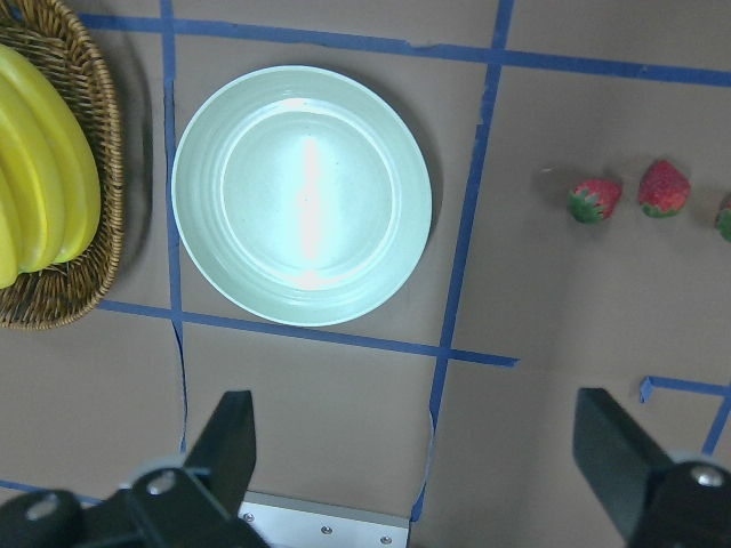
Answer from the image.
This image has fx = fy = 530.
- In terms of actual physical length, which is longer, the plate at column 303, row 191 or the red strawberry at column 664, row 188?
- the plate
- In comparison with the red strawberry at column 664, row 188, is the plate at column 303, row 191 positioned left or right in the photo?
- left
